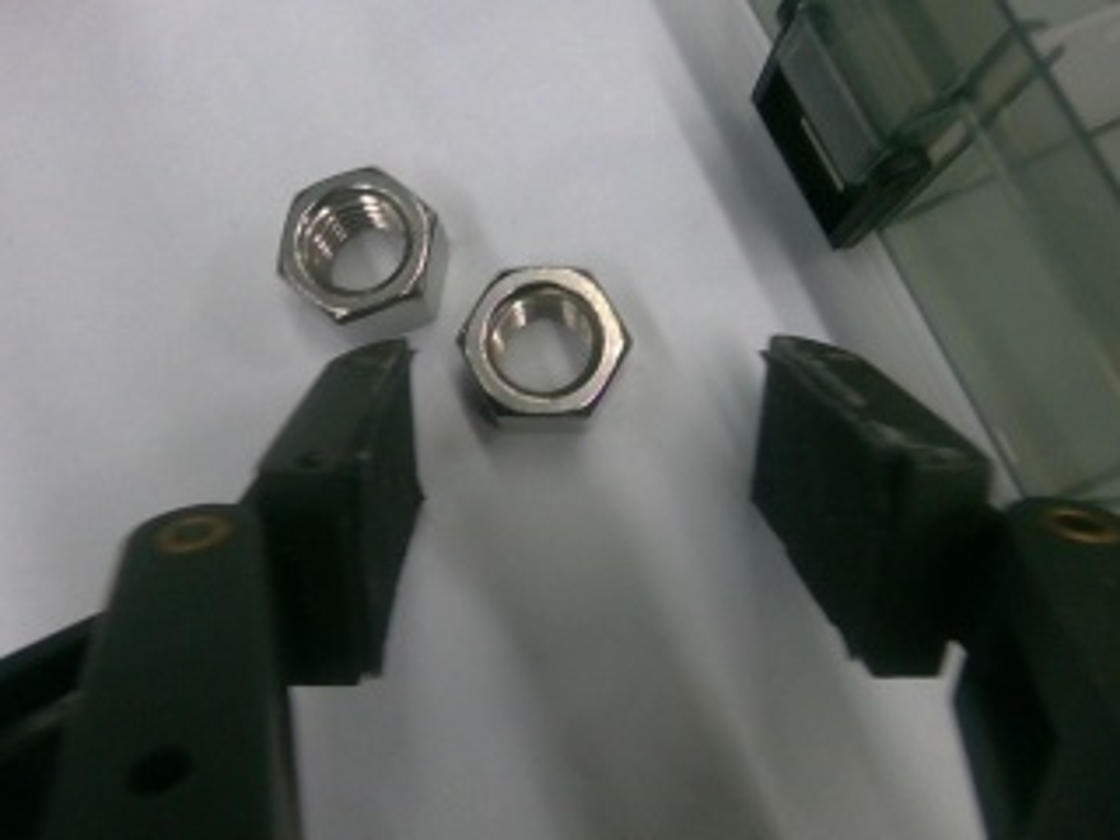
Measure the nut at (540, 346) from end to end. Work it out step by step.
True size ≈ 2.2 cm
Opposite edges: (460, 346), (628, 346)
Size in pixels = 628 − 460 = 168 px
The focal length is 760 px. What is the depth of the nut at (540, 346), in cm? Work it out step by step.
Depth = focal length × true size ÷ size in pixels = 760 × 2.2 ÷ 168 = 10.0 cm
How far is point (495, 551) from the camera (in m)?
0.11
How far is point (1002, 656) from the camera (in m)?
0.07
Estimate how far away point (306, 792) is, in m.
0.10
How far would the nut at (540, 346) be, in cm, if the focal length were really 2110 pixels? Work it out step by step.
Depth = focal length × true size ÷ size in pixels = 2110 × 2.2 ÷ 168 = 27.6 cm
